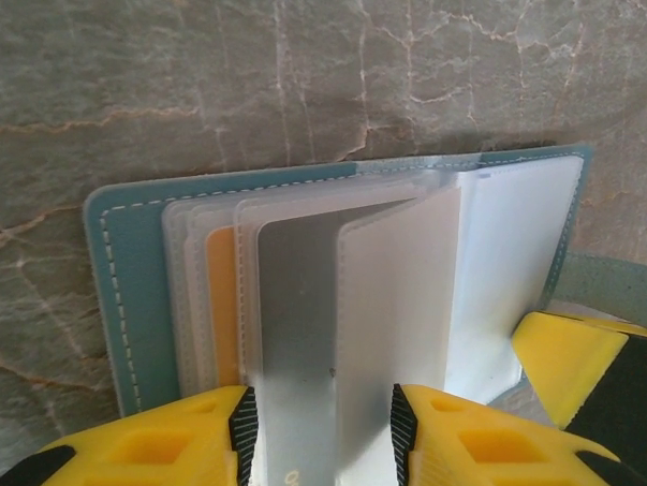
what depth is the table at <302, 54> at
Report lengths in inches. 3.5
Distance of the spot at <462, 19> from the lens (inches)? 4.3
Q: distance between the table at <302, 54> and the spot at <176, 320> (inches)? 2.4
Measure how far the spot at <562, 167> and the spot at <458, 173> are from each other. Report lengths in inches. 2.1
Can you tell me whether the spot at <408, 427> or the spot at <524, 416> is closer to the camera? spot at <408, 427>
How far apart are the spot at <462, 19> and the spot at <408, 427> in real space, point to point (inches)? 3.9
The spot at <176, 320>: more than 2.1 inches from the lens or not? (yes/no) yes
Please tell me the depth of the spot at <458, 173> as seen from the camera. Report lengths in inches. 4.4
